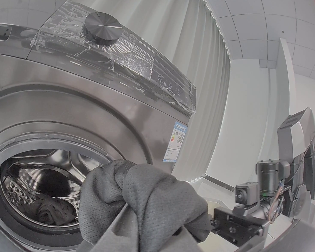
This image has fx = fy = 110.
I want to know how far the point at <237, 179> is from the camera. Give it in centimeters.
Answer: 181.1 centimeters.
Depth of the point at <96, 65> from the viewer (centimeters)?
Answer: 13.2 centimeters.
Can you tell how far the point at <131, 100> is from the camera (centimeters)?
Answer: 18.4 centimeters.
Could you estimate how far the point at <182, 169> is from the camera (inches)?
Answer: 52.6 inches.
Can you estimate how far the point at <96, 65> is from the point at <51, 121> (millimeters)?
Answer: 102 millimeters.
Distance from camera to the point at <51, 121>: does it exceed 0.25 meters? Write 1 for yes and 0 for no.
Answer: 0
